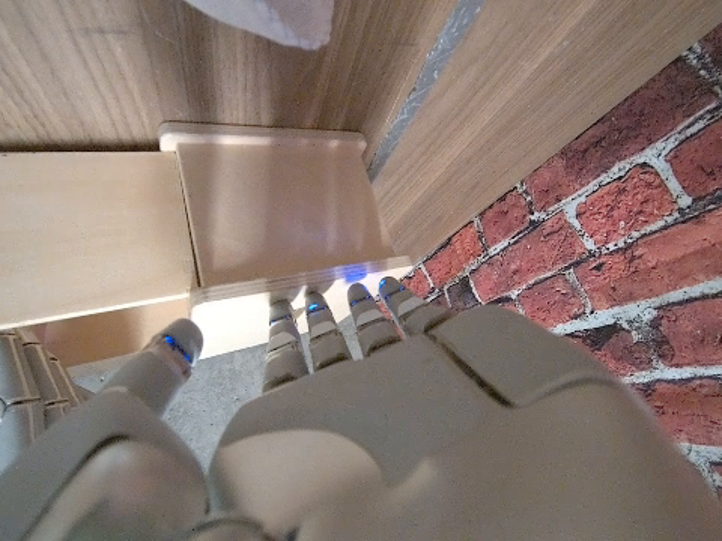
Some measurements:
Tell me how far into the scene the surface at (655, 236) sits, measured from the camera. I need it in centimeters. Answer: 38 centimeters from the camera.
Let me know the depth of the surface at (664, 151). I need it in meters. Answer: That's 0.36 meters.
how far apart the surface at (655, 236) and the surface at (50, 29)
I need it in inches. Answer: Close to 20 inches.
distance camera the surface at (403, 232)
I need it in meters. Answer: That's 0.52 meters.
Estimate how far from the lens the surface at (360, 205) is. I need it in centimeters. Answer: 23 centimeters or so.
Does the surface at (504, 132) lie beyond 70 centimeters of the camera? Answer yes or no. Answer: No
